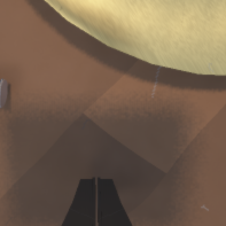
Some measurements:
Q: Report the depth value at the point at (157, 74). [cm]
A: 11.2 cm.
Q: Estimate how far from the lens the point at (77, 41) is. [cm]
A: 10.6 cm.
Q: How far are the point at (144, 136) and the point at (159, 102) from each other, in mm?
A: 14 mm.
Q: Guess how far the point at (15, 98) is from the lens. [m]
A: 0.114 m.
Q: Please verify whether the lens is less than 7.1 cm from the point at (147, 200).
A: No.
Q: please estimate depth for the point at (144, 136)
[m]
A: 0.121 m.
